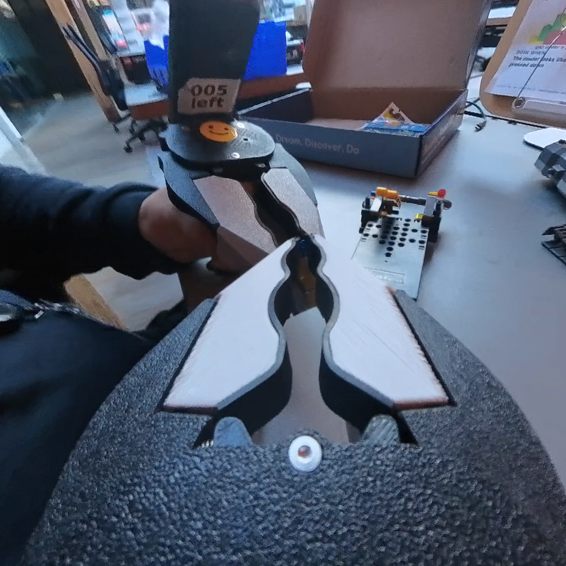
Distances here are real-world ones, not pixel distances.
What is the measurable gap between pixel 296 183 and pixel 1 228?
287 millimetres

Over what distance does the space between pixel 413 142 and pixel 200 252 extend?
11.19 inches

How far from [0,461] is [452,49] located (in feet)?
2.26

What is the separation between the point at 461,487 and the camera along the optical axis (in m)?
0.05

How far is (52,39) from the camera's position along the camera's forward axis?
15.995 ft

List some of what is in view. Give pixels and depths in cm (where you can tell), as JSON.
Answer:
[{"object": "beam", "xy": [304, 249]}, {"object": "open cardboard box", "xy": [373, 69], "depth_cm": 52.7}, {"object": "perforated plate", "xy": [400, 231], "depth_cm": 25.6}]

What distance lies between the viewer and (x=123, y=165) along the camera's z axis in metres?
2.85

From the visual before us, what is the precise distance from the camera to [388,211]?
0.31m

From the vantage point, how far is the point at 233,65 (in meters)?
0.17

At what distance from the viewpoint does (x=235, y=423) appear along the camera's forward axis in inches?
2.45

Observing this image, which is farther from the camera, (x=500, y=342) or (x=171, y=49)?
(x=500, y=342)

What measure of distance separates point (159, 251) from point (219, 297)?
0.704 feet

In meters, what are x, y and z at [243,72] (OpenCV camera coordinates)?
(-0.024, -0.132, 0.177)

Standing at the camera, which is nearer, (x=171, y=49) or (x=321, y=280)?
(x=321, y=280)

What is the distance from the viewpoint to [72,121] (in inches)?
184.84

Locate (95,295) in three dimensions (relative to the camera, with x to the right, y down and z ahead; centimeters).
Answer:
(-61.3, 3.4, 102.7)

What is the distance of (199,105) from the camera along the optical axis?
19.0 cm

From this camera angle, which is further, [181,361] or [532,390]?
[532,390]
